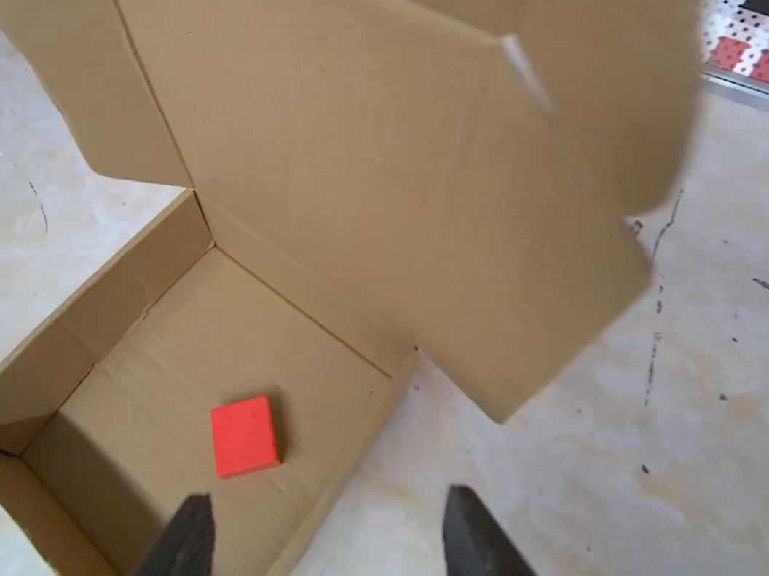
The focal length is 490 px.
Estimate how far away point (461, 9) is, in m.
0.09
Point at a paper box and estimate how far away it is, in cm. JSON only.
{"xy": [360, 27], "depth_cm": 11.1}
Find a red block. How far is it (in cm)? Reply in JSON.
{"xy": [244, 433], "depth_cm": 24.1}
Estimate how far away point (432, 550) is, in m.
0.23
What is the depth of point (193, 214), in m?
0.28
